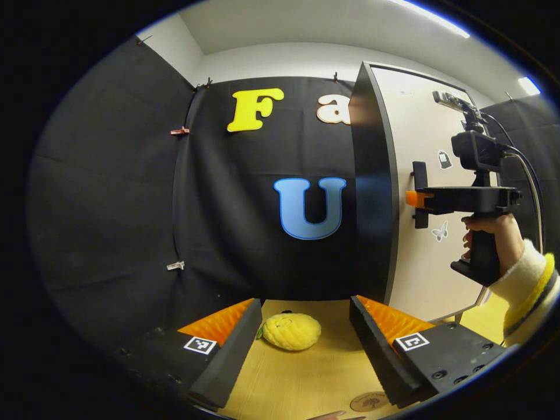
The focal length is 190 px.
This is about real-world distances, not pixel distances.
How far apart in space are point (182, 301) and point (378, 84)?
1.222 metres

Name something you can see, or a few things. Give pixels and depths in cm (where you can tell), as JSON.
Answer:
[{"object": "yellow bumpy lemon-like fruit", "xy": [291, 331], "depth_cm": 46.1}, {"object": "cream sleeve", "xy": [530, 280]}, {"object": "wooden table", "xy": [303, 379]}, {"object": "door", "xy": [425, 263], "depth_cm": 31.4}, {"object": "handle", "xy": [420, 175], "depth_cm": 28.5}, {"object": "round wooden coaster", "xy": [368, 401]}]

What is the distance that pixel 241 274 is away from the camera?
0.871 meters

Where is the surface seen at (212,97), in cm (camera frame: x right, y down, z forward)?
(-41.4, -73.0, 83.9)

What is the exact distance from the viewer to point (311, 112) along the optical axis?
32.32 inches

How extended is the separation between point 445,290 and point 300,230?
0.628 m

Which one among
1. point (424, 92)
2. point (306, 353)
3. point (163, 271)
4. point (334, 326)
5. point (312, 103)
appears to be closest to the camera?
point (424, 92)

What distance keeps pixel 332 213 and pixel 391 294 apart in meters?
0.497

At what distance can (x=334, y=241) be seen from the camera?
786 mm

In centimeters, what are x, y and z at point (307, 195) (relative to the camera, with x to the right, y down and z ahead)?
(12.0, -7.4, 80.3)

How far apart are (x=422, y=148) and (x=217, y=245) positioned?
89.8cm

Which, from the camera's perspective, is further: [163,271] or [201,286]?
[201,286]

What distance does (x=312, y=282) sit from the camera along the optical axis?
810 millimetres

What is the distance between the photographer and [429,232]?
0.309 m

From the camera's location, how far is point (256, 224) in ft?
2.752

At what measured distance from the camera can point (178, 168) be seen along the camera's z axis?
0.804m

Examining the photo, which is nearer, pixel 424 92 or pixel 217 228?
pixel 424 92

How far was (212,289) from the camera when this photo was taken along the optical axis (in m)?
0.848
